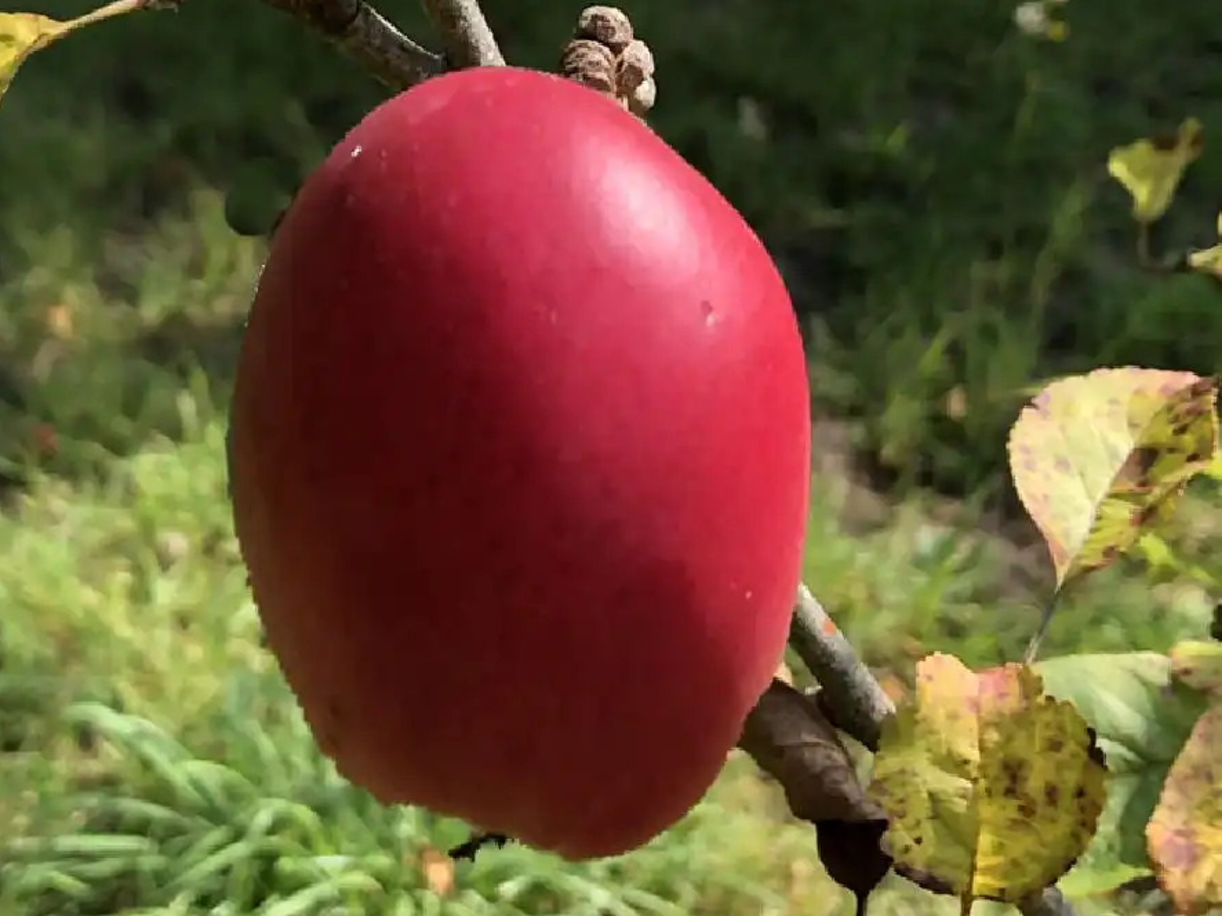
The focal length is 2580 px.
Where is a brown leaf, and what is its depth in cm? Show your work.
Location: (818, 785)
Edges: (768, 686), (876, 887)
Size in pixels = sqrt((876 - 768)^2 + (887 - 686)^2) = 228 px
Real size: about 2.7 cm
Depth = focal length * real size / size in pixels = 2580 * 2.7 / 228 = 30.6 cm
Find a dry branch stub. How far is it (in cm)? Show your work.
Location: (611, 58)
Edges: (578, 20), (651, 106)
Size in pixels = sqrt((651 - 578)^2 + (106 - 20)^2) = 113 px
Real size: about 1.3 cm
Depth = focal length * real size / size in pixels = 2580 * 1.3 / 113 = 29.7 cm
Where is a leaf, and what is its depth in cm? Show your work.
Location: (985, 782)
Edges: (935, 655), (1032, 893)
Size in pixels = sqrt((1032 - 935)^2 + (893 - 655)^2) = 257 px
Real size: about 2.9 cm
Depth = focal length * real size / size in pixels = 2580 * 2.9 / 257 = 29.1 cm
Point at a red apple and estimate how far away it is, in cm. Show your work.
Location: (520, 460)
Edges: (487, 68), (559, 851)
Size in pixels = sqrt((559 - 487)^2 + (851 - 68)^2) = 786 px
Real size: about 7.9 cm
Depth = focal length * real size / size in pixels = 2580 * 7.9 / 786 = 25.9 cm
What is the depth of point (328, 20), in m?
0.284
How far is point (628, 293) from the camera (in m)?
0.257
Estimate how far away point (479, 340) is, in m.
0.255
